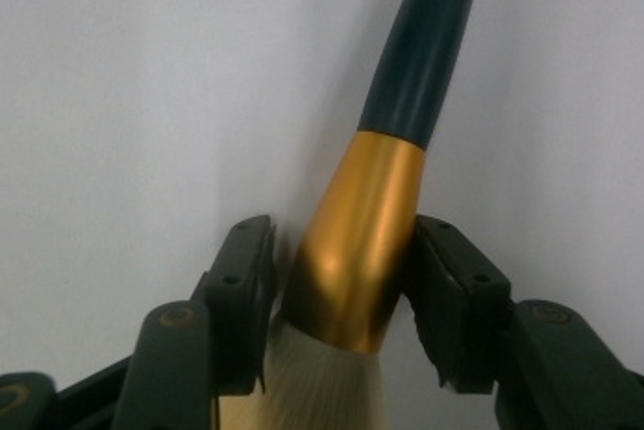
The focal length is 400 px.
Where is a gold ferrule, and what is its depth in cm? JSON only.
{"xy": [341, 291], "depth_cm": 7.5}
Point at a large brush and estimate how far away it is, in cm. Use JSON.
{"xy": [319, 406], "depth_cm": 6.9}
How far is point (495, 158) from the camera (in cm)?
10.7
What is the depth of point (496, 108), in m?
0.105
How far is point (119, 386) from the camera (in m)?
0.062
